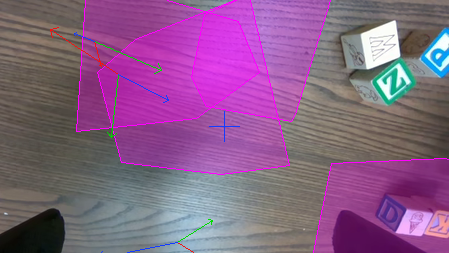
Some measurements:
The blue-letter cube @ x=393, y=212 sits 26.9 cm from the camera.
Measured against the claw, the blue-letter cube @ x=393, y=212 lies right.
